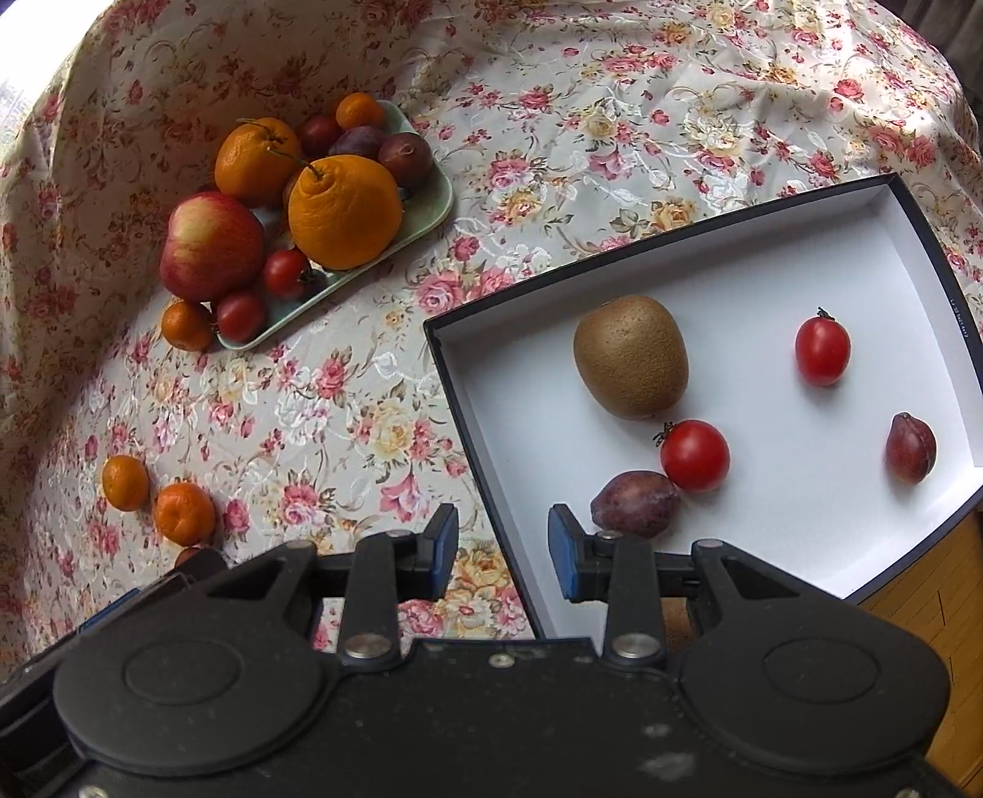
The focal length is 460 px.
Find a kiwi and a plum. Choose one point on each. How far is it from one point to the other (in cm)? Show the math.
Kiwi: at (630, 350), depth ≈ 19.5 cm
Plum: at (363, 139), depth ≈ 25.6 cm
Gap in the image plane ≈ 21.2 cm
Depth gap = 25.6 − 19.5 = 6.1 cm
Distance = √(gap in the image plane² + depth gap²) = √(21.2² + 6.1²) = 22.1 cm
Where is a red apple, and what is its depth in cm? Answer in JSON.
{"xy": [213, 247], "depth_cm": 22.4}
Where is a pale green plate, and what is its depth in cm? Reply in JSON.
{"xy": [428, 206], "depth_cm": 27.3}
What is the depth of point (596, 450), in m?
0.232
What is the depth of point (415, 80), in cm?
28.2
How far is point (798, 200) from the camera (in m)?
0.203
